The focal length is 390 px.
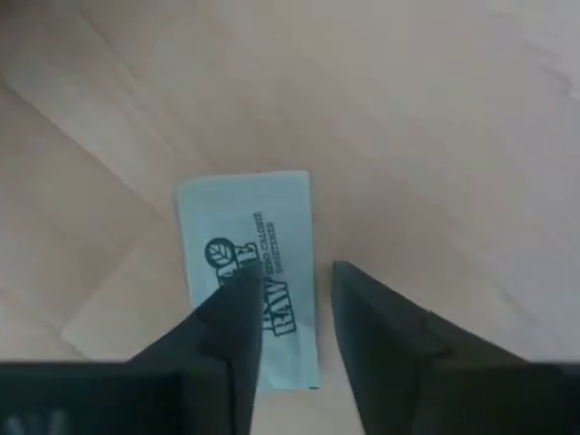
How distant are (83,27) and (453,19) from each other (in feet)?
0.270

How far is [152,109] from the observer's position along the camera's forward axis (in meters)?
0.088

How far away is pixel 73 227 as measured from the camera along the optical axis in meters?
0.091

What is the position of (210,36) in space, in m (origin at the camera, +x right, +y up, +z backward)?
(-0.018, 0.040, -0.086)

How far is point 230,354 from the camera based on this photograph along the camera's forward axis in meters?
0.061

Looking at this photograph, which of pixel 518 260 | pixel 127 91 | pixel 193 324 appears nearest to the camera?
pixel 193 324

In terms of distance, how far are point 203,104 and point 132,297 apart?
51mm

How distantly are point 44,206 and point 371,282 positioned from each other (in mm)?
79

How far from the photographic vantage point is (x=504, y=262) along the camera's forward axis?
0.106 meters

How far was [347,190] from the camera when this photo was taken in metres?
0.097

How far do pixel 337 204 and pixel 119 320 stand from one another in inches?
2.48

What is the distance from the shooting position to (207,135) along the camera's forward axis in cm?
9.0

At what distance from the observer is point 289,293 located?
3.90 inches

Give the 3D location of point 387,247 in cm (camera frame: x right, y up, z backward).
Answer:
(2.4, -0.7, -10.2)

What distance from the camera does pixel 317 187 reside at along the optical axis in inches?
3.79

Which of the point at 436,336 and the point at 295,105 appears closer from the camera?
the point at 436,336

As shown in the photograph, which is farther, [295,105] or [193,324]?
[295,105]

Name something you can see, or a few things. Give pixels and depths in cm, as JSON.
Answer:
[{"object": "packet", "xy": [278, 242], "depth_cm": 9.7}]
